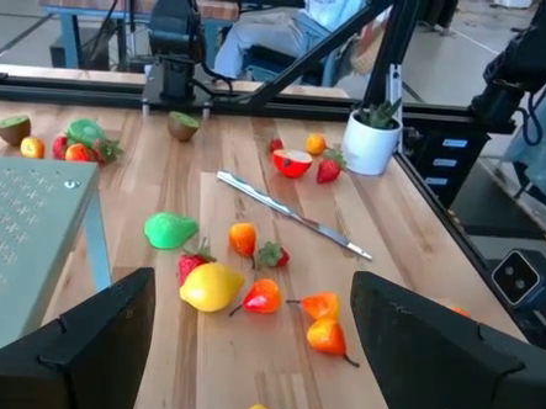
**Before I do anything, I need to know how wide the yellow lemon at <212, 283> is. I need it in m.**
~0.045 metres.

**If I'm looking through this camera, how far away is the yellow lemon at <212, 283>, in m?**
~0.357 metres.

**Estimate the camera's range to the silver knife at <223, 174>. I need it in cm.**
~55.3 centimetres.

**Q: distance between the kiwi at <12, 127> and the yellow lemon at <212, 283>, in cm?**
~40.2 centimetres.

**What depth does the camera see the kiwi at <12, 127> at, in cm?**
~56.4 centimetres.

